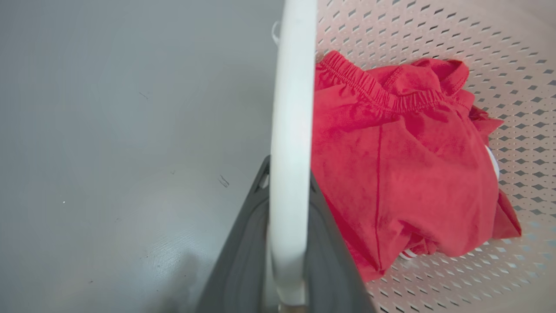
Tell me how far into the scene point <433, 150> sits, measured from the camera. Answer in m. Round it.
0.14 m

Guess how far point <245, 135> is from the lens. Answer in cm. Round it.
23 cm

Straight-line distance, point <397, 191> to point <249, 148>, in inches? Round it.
6 in

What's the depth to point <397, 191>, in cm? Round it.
12 cm

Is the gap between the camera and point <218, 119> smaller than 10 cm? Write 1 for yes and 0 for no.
0

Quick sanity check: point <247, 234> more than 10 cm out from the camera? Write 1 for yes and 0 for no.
0

